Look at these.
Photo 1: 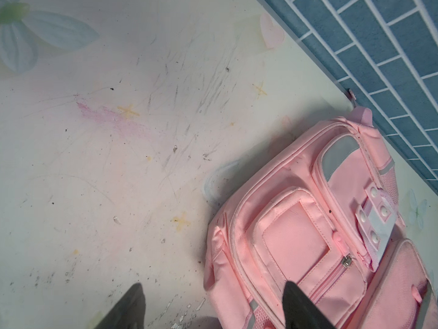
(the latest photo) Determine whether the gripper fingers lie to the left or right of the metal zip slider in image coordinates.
Left
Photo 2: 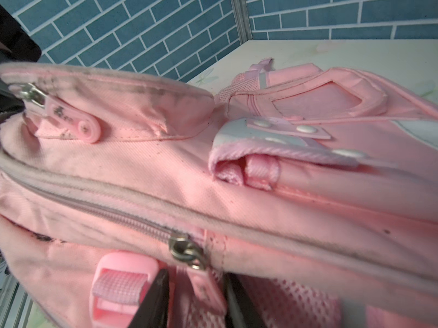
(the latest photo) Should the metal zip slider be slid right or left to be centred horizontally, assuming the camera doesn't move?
Right
